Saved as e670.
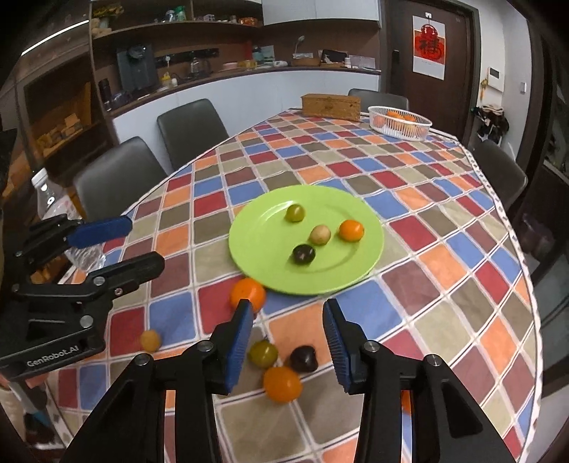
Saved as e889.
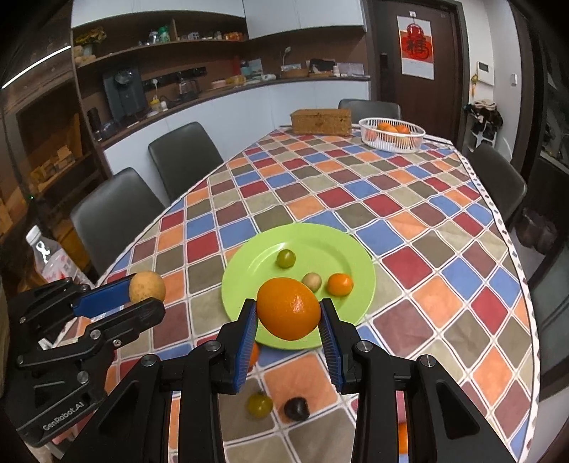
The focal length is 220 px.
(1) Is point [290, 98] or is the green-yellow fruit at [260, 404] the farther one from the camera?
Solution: Point [290, 98]
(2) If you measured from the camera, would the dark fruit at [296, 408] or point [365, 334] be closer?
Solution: The dark fruit at [296, 408]
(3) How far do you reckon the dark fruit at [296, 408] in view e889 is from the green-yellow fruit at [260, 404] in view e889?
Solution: ~0.038 m
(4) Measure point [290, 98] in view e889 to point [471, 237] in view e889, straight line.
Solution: ~1.917 m
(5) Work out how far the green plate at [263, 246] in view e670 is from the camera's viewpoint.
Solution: ~0.312 m
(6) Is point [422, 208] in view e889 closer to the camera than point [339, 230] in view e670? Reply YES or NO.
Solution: NO
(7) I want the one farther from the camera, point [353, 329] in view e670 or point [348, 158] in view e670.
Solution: Point [348, 158] in view e670
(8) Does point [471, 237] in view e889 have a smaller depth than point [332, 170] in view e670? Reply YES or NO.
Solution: YES
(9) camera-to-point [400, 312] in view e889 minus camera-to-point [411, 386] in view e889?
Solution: ~0.201 m
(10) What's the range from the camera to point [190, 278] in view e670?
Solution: ~0.285 m
